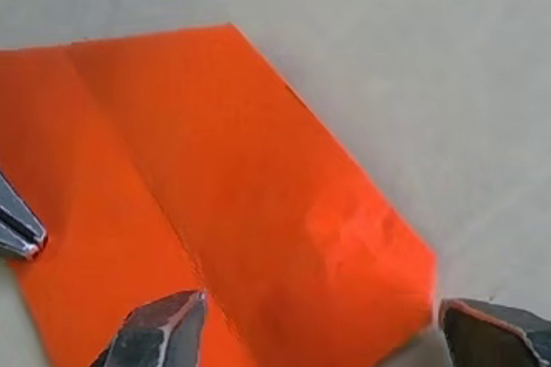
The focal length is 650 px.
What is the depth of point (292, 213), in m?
0.126
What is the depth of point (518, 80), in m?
0.129
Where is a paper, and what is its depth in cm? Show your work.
Pixel: (175, 170)
Edge pixels: (32, 314), (295, 93)
Apparent size = √((295 − 32)² + (314 − 93)²) = 344 px
Actual size ≈ 7.2 cm
Distance from the camera = focal length × actual size / apparent size = 650 × 7.2 / 344 = 13.6 cm
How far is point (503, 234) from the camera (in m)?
0.115
